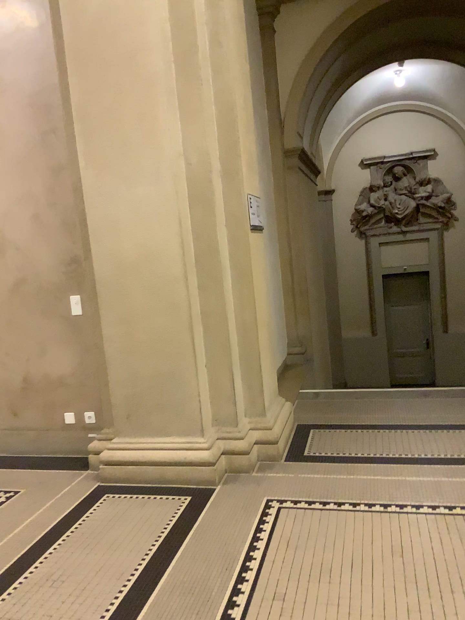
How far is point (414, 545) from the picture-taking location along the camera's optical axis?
7.88ft

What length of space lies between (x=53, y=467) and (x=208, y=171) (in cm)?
240

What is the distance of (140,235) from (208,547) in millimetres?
1838

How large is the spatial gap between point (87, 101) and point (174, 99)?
0.55m

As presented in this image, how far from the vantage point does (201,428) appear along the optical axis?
3.39 meters

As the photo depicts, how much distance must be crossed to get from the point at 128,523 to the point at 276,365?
1714 mm

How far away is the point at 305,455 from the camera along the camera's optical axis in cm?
353

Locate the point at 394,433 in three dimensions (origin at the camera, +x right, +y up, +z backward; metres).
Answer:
(1.18, -0.95, -3.73)

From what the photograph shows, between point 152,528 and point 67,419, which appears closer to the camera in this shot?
point 152,528

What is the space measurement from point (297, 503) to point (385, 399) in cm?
198

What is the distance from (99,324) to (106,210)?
81 centimetres

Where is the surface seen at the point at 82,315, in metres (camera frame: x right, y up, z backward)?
(-1.12, -0.09, -3.85)

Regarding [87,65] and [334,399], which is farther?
[334,399]

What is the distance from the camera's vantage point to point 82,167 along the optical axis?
3.28 meters

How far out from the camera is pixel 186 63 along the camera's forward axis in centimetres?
325

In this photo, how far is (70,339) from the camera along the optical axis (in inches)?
153

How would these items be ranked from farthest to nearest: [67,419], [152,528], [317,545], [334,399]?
[334,399], [67,419], [152,528], [317,545]

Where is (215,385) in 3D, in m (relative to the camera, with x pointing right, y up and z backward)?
(-0.11, -0.55, -3.47)

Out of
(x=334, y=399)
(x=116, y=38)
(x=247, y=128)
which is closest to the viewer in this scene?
(x=116, y=38)

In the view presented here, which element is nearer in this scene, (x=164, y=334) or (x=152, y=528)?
(x=152, y=528)

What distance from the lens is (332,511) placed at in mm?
2762

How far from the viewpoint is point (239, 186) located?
3.41 m

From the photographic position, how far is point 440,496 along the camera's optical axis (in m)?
2.79
